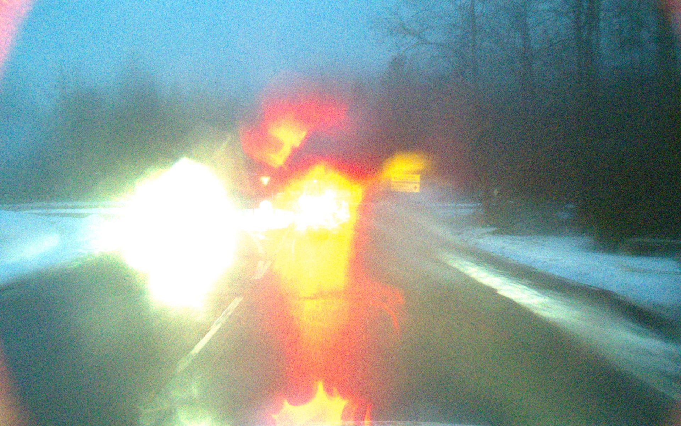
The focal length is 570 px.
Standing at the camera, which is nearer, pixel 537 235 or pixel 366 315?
pixel 366 315

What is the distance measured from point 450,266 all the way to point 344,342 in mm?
7783

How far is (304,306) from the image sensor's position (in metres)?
8.38

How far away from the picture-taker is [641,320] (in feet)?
23.8

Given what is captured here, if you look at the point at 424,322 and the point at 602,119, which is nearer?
the point at 424,322

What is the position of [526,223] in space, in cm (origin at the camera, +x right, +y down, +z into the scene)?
(792, 59, 2509)

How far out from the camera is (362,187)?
43.9 meters

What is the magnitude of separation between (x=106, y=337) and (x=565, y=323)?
5624 mm

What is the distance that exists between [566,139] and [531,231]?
6234 millimetres

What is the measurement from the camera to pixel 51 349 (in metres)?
6.06

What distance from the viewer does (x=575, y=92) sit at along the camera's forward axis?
23.8 metres

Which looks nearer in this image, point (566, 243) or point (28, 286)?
point (28, 286)

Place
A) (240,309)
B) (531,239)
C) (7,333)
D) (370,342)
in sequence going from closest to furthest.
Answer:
(370,342) → (7,333) → (240,309) → (531,239)

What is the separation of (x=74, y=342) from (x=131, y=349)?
83 centimetres

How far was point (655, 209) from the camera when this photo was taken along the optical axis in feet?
58.6

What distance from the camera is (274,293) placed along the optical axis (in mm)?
9597

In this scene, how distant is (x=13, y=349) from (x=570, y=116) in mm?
19201

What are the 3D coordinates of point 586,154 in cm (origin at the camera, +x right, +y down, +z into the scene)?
(922, -202, 2200)

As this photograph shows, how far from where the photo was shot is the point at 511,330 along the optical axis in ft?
22.9

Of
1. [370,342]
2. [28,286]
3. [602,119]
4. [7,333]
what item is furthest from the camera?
[602,119]

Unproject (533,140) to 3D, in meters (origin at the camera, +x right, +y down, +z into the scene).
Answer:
(8.03, -2.84, 24.54)

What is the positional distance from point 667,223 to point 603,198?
3359 mm

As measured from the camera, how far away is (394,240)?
44.0 m
